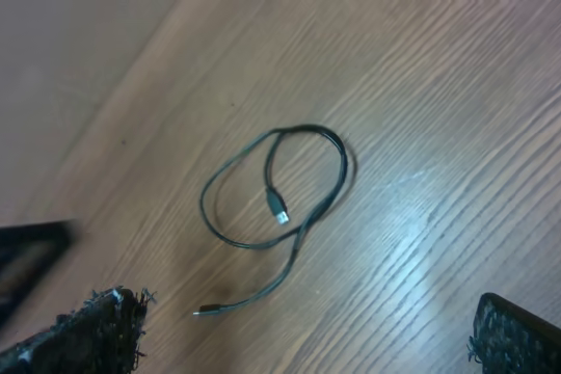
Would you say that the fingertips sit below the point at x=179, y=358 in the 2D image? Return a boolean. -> False
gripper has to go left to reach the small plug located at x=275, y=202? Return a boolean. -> True
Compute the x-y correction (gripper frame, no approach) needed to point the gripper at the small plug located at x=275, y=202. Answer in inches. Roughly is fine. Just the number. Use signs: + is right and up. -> -2, -5
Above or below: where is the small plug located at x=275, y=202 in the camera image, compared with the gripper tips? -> Above
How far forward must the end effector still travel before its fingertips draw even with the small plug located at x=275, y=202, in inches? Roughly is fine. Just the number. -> 11
